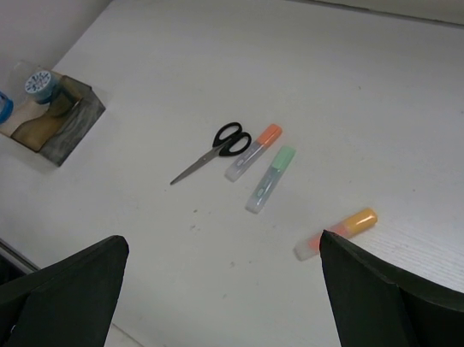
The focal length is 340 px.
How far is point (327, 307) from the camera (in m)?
0.439
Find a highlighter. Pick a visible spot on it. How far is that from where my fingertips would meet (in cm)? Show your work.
Where the fingertips would meet: at (222, 241), depth ~ 14.9 cm
Highlighter: at (273, 131), depth ~ 55.5 cm
Forward = object depth - fingertip depth = 55.5 - 14.9 = 40.6 cm
Right of the fingertips ~ 7.0 cm
Down from the fingertips ~ -12.8 cm
Total distance = sqrt(forward**2 + right**2 + down**2) = sqrt(40.6**2 + 7.0**2 + (-12.8)**2) = 43.1 cm
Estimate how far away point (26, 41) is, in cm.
75.2
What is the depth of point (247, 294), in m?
0.469
